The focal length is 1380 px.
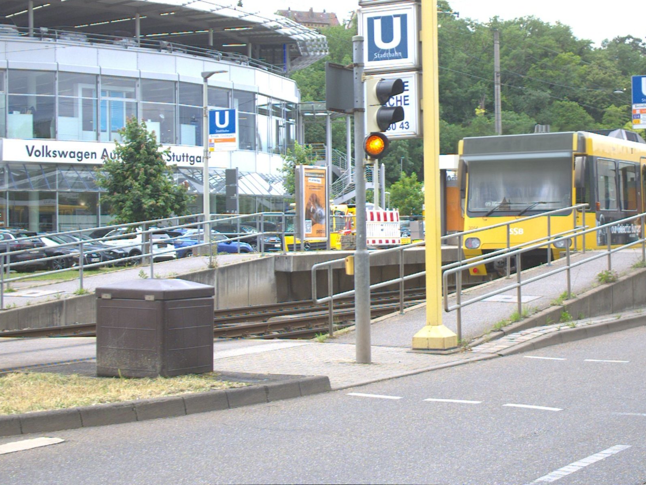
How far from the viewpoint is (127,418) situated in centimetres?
990

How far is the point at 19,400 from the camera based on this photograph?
10399 mm

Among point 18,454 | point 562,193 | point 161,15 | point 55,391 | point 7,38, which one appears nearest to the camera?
point 18,454

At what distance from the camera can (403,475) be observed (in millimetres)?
8190

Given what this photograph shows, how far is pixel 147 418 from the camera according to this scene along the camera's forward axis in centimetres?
1001

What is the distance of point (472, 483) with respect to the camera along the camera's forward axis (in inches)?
312

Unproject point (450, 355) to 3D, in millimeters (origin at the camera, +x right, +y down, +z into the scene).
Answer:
(1415, 1249, 15352)

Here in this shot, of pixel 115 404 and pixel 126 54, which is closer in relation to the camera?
pixel 115 404

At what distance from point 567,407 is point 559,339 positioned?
5620mm

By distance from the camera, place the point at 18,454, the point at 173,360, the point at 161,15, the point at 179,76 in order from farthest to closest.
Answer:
the point at 161,15, the point at 179,76, the point at 173,360, the point at 18,454

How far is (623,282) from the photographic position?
21725mm

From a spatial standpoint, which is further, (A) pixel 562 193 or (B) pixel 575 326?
(A) pixel 562 193

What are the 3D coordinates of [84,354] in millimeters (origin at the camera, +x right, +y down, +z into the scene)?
(-2613, 1216, 15189)

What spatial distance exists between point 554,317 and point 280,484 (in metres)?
11.2

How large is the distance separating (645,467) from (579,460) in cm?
41

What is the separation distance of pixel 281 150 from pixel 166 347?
65.8 metres

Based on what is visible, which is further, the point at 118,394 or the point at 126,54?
the point at 126,54

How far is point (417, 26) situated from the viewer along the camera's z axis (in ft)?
51.5

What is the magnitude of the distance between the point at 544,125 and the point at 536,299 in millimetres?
9784

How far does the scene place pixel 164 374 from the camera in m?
11.8

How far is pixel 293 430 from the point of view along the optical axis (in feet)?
32.4

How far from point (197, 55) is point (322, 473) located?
62955 millimetres

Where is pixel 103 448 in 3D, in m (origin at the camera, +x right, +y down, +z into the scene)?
(-1.40, 1.31, 8.85)
